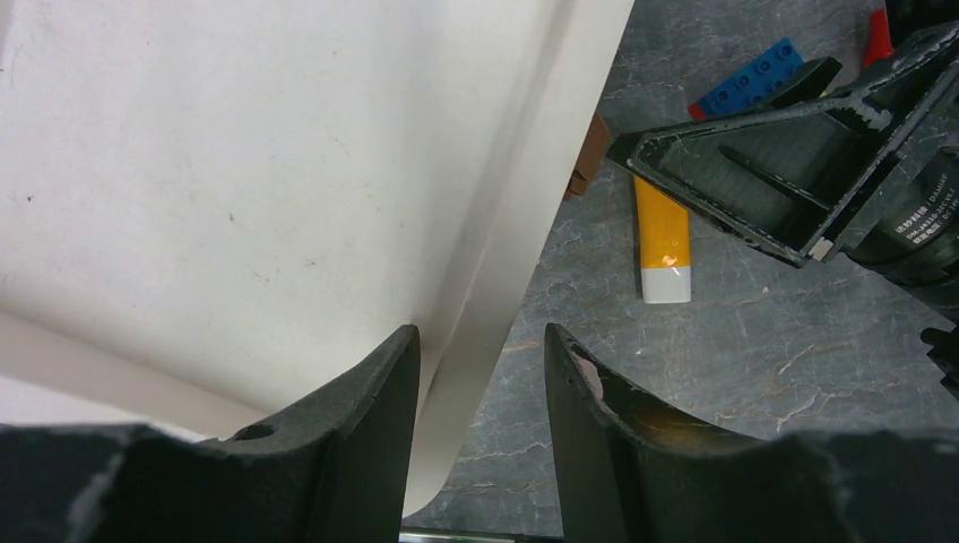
Reading the image from its top edge downward, does the blue brick at (767, 72) come after the white cap at (667, 282)?
A: yes
B: no

B

In pixel coordinates where y counts downward from the top row, which of the white cap at (667, 282) or the blue brick at (767, 72) has the larger y value?
A: the blue brick
B: the white cap

B

If this photo were printed as a transparency, would the blue brick at (767, 72) appear on the right or left when viewed face-down?
A: right
B: left

B

Is nudging the blue brick at (767, 72) to the right in the camera frame the way to close the gap between it and the gripper?
A: yes
B: no

B

